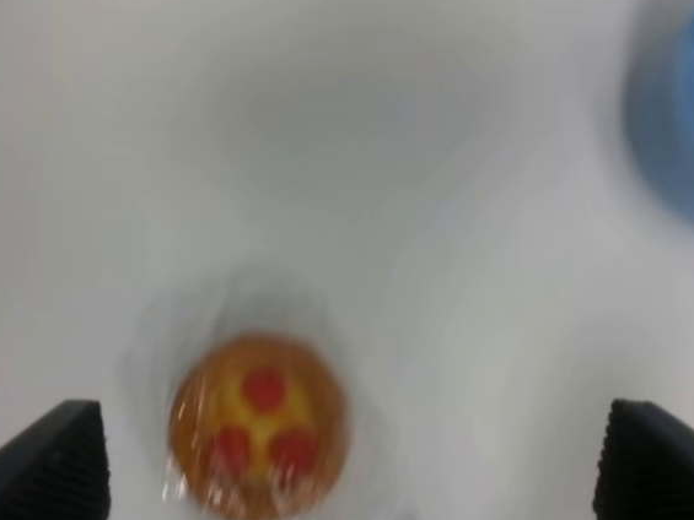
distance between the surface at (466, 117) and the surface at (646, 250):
4 inches
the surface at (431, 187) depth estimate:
14 inches
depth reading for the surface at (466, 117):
14 inches
